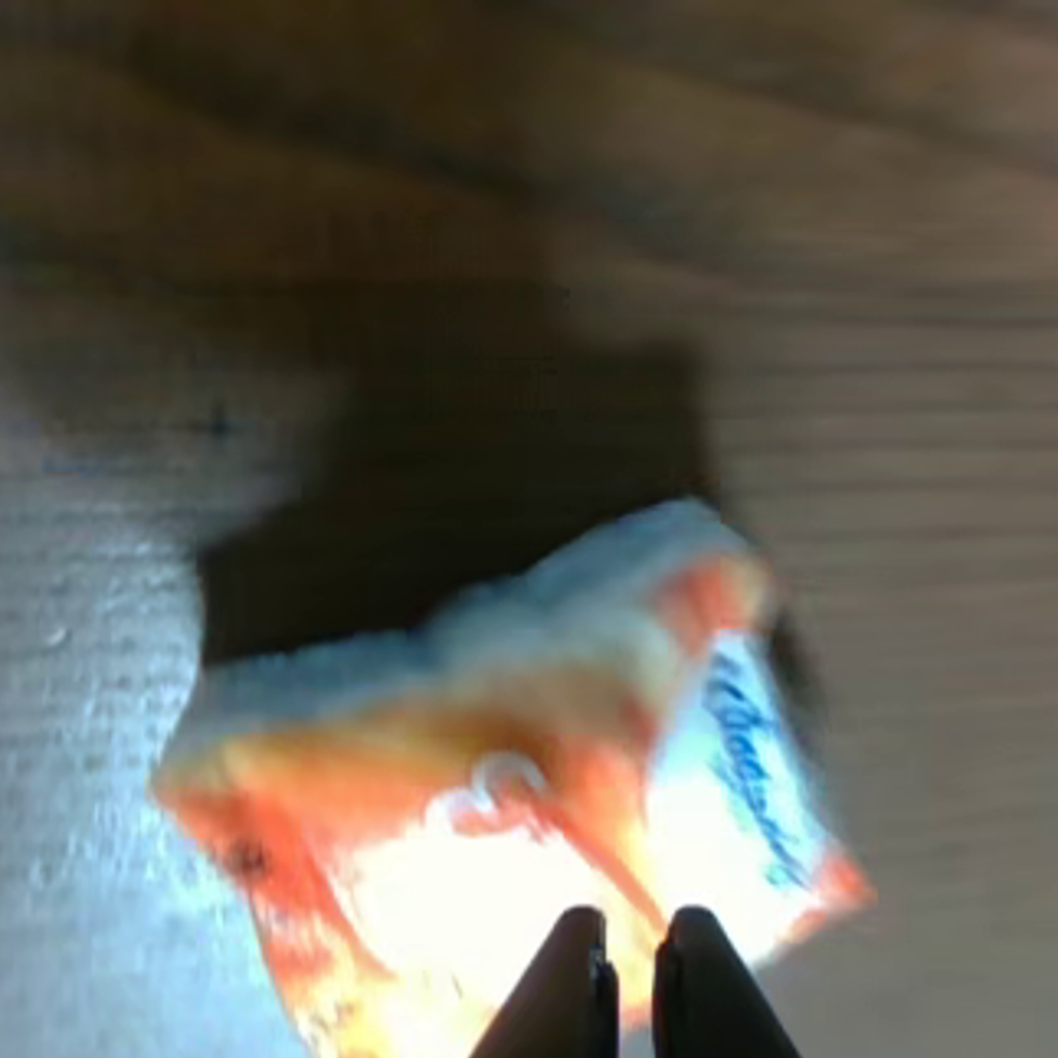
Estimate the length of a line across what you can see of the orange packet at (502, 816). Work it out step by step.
True size ≈ 6.1 cm
Endpoints: (252, 910), (780, 714)
Size in the image = √((780 - 252)² + (910 - 714)²) = 563 px
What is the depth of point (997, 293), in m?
0.137
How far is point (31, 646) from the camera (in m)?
0.120
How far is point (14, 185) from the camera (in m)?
0.104
